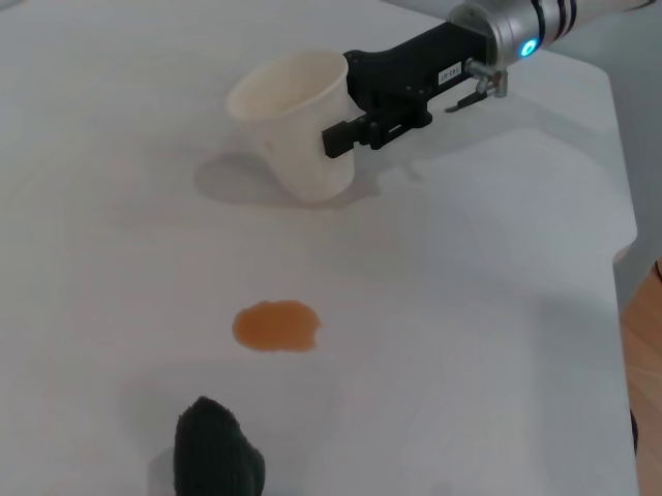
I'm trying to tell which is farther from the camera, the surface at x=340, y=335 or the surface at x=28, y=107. The surface at x=28, y=107 lies farther out.
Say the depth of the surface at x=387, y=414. It's about 31.8 cm away.
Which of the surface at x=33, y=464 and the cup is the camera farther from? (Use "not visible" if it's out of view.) I think the cup.
